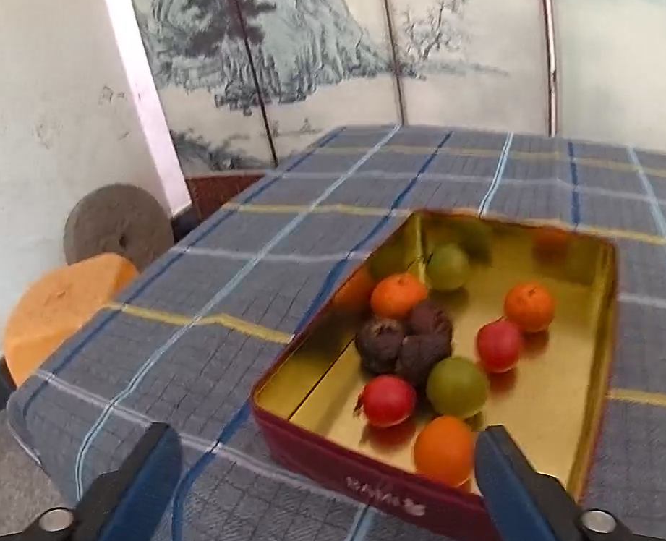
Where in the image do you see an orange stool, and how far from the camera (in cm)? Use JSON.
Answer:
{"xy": [63, 311], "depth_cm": 76.0}

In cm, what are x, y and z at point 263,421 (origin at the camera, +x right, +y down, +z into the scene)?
(-3.6, 7.8, 22.0)

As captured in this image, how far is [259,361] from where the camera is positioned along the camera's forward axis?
0.32m

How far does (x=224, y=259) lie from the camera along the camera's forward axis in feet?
1.53

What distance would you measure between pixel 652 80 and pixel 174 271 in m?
1.02

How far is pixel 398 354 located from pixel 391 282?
0.231 ft

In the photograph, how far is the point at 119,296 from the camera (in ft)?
1.45

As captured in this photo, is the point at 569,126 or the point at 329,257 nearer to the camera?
the point at 329,257

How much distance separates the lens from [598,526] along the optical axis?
6.2 centimetres

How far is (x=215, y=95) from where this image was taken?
4.982 ft

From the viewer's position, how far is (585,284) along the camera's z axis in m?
0.32

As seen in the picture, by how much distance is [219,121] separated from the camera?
5.204 ft

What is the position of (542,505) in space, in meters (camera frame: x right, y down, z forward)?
(0.042, 0.045, 0.071)

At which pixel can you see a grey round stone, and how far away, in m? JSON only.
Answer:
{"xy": [118, 235], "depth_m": 1.551}

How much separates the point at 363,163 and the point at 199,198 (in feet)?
4.53

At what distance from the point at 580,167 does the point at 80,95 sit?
1.64 metres

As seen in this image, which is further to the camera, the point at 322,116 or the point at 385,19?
the point at 322,116

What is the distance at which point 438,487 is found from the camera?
166mm

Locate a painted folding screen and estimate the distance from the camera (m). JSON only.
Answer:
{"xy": [396, 0], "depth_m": 1.075}

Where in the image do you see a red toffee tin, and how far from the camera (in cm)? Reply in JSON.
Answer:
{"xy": [382, 488], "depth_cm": 19.0}

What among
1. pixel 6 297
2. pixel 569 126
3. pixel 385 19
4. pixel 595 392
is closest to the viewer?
pixel 595 392
